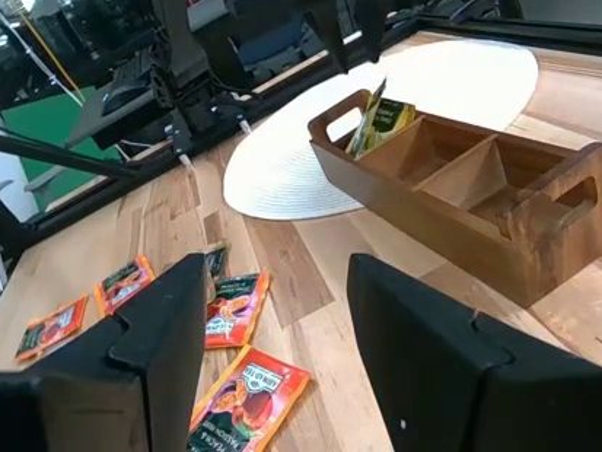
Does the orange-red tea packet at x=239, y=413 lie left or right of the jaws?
left
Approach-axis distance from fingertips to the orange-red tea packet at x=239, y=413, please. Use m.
about 0.125 m
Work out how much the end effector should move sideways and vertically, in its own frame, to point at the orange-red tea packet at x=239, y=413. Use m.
left by 0.011 m, down by 0.172 m
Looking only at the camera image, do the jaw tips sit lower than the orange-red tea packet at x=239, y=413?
no
